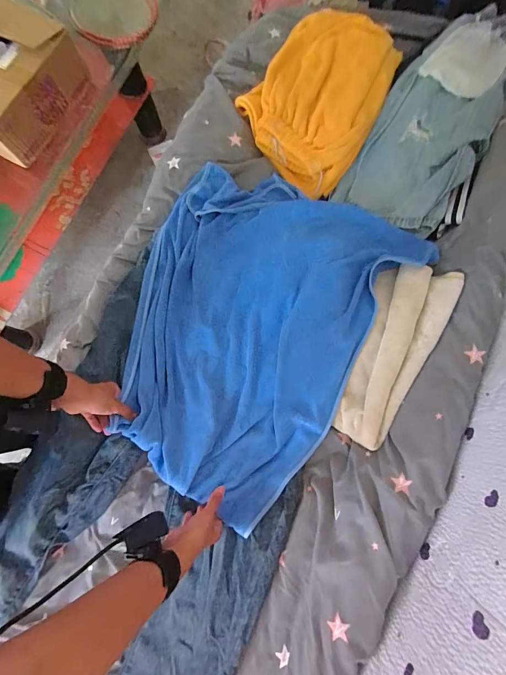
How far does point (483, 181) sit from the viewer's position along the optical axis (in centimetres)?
63.4

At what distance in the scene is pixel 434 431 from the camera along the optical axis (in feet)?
1.693

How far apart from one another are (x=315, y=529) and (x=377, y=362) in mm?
300

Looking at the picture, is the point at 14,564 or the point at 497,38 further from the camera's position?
the point at 497,38

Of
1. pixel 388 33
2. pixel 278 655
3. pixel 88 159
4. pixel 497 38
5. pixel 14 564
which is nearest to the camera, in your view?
pixel 278 655

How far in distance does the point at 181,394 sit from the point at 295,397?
22.0cm

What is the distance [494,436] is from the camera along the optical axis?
18.30 inches

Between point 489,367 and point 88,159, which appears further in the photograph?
point 88,159

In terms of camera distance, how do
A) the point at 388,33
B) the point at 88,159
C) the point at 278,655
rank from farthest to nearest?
1. the point at 88,159
2. the point at 388,33
3. the point at 278,655

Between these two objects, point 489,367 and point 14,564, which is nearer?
point 489,367

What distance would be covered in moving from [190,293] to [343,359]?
32.2 centimetres

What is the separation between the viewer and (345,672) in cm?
46.4

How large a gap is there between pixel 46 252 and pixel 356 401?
0.971 m

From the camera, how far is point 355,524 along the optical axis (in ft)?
1.681

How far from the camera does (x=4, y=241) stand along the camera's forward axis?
3.214 feet

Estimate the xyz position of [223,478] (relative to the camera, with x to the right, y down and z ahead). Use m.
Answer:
(-0.054, 0.258, 0.617)

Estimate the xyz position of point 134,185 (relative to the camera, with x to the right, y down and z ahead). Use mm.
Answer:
(-430, -555, 1230)

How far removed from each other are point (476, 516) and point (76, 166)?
4.184 ft

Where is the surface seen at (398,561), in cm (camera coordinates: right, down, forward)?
(20.9, 32.2, 48.6)

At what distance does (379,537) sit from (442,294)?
40.9cm

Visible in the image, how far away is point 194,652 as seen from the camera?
55.8 centimetres

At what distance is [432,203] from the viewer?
633 millimetres

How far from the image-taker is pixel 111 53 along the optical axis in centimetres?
92.2
